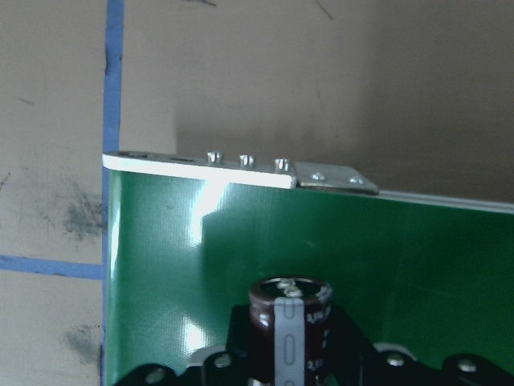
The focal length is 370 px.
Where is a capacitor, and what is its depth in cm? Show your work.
Pixel: (290, 307)
Opposite edges: (251, 330), (329, 331)
Apparent size = sqrt((329 - 251)^2 + (331 - 330)^2) = 78 px
Actual size: about 2.8 cm
Distance from the camera = focal length * actual size / apparent size = 370 * 2.8 / 78 = 13.3 cm
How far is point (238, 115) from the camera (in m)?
0.215
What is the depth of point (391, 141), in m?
0.211
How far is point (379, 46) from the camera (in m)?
0.203
